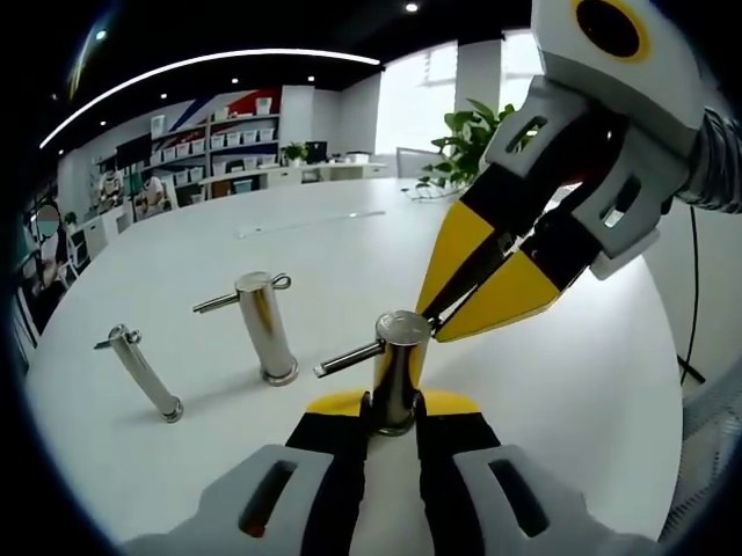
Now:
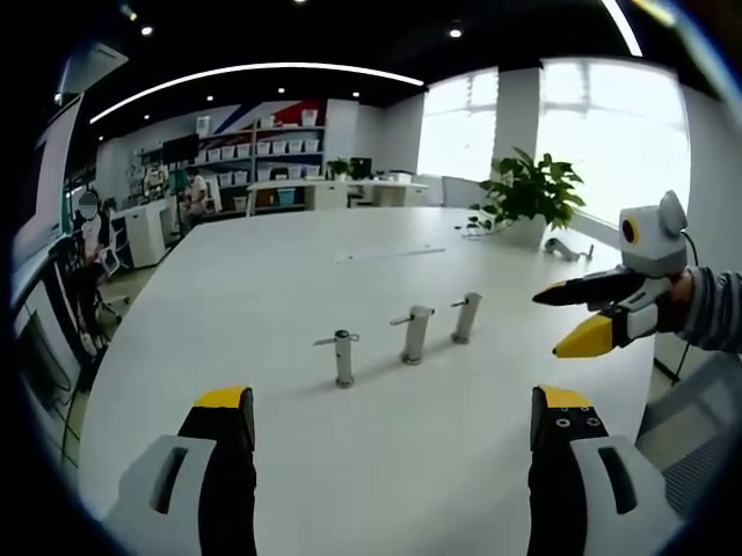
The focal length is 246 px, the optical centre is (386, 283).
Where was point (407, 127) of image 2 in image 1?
[364, 108]
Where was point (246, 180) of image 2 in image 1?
[202, 176]
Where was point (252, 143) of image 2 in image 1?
[206, 137]
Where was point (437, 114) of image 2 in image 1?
[394, 92]
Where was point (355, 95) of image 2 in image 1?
[310, 80]
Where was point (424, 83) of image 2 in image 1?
[381, 62]
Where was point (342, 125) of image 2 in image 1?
[298, 111]
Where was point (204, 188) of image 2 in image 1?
[160, 189]
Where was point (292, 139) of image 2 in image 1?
[247, 129]
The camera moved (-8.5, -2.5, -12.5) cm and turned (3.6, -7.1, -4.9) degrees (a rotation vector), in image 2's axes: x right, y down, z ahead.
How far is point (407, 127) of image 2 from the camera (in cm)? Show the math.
Match in image 1: (364, 108)
Lens distortion: too large to triangulate
Estimated depth ≈ 438.5 cm
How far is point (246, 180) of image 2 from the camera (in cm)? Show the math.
Match in image 1: (202, 176)
Lens distortion: too large to triangulate
Estimated depth ≈ 407.4 cm
